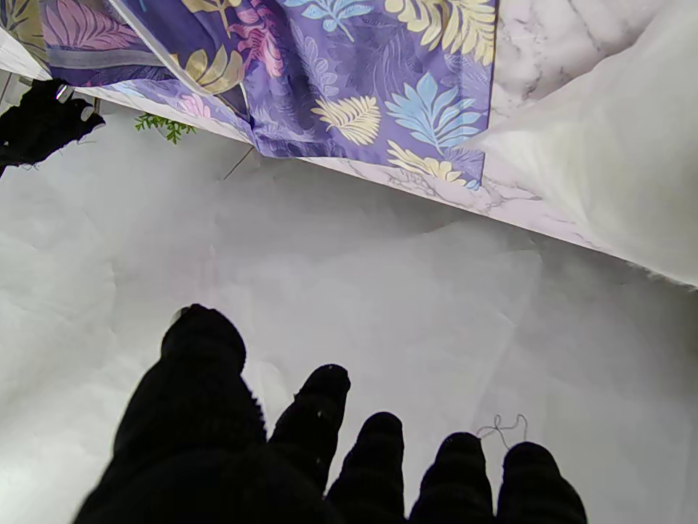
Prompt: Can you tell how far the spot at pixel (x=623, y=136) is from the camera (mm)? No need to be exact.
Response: 135 mm.

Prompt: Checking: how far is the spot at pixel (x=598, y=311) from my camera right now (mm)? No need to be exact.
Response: 515 mm.

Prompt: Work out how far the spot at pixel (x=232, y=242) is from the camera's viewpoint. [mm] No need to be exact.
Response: 678 mm.

